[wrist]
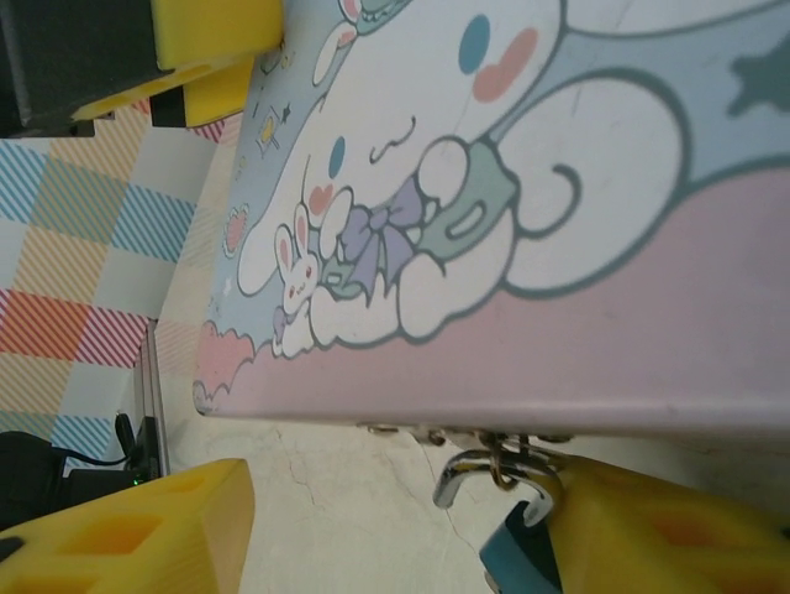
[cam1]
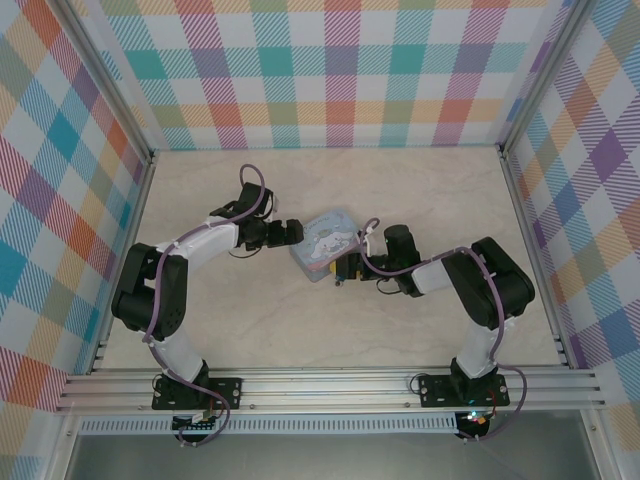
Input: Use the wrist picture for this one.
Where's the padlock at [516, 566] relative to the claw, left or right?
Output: right
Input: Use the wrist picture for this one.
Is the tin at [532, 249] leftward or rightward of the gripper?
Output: right
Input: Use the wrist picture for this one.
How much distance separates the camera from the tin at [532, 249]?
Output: 4.5 centimeters
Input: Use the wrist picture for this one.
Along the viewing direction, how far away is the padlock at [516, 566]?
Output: 8.8 centimeters
